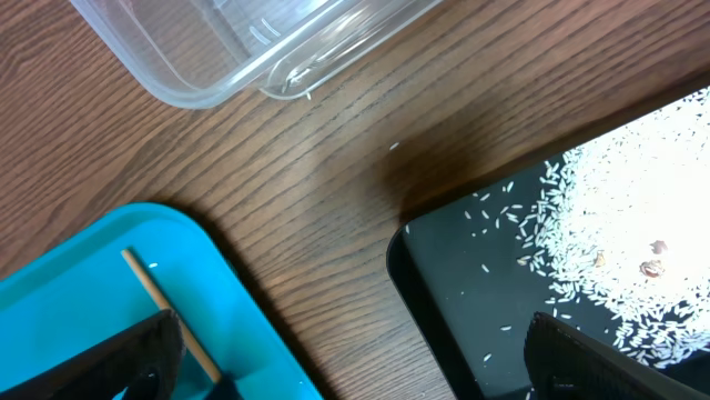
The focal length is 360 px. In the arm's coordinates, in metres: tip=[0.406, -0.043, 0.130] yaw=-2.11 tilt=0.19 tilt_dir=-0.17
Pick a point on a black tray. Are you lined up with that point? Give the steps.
Black tray: pixel (464, 301)
Going straight down, the gripper lands at: (367, 199)
Offset right in the picture ≈ 0.064 m
Offset up in the picture ≈ -0.066 m
Picture right, in the arm's axes = (cos(yaw), sin(yaw)) = (cos(-2.11), sin(-2.11)) = (-0.513, -0.858)
Picture up, in the arm's axes = (-sin(yaw), cos(yaw)) = (0.858, -0.513)
Move = offset right × picture right + offset up × picture up = 0.064 × (-0.513, -0.858) + (-0.066) × (0.858, -0.513) = (-0.089, -0.021) m
New position = tip + move = (0.406, -0.043) + (-0.089, -0.021) = (0.317, -0.064) m
Length of the move = √((-0.089)² + (-0.021)²) = 0.091 m
Lined up (within 0.02 m)? 0.091 ≥ 0.02, so no
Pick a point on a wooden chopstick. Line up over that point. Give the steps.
Wooden chopstick: pixel (195, 349)
Going straight down, the gripper lands at: (367, 199)
Offset right in the picture ≈ -0.126 m
Offset up in the picture ≈ -0.117 m
Picture right, in the arm's axes = (cos(yaw), sin(yaw)) = (cos(-2.11), sin(-2.11)) = (-0.513, -0.858)
Picture up, in the arm's axes = (-sin(yaw), cos(yaw)) = (0.858, -0.513)
Move = offset right × picture right + offset up × picture up = -0.126 × (-0.513, -0.858) + (-0.117) × (0.858, -0.513) = (-0.036, 0.168) m
New position = tip + move = (0.406, -0.043) + (-0.036, 0.168) = (0.370, 0.125) m
Length of the move = √((-0.036)² + 0.168²) = 0.172 m
Lined up to begin with (within 0.02 m)? 0.172 ≥ 0.02, so no
